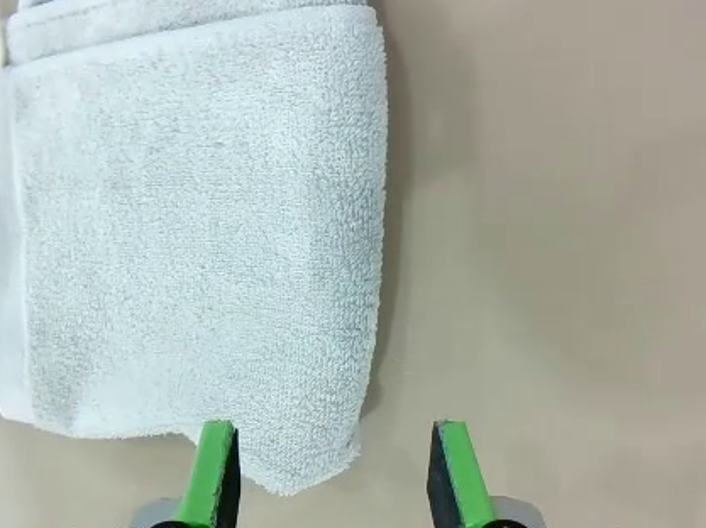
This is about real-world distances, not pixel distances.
Q1. The point at 197,479 is how far from the point at 358,180? Round it.
A1. 12 centimeters

Q2. The point at 498,127 is how far from the point at 342,203? Round it.
A2. 6 centimeters

Q3. The point at 373,417 is how far from the point at 705,168? Round it.
A3. 16 centimeters

Q4. The point at 197,479 or the point at 358,180: which one is nearer the camera?
A4. The point at 197,479

Q5. Give me the depth of the point at 373,417. Round it.
A5. 24 centimeters

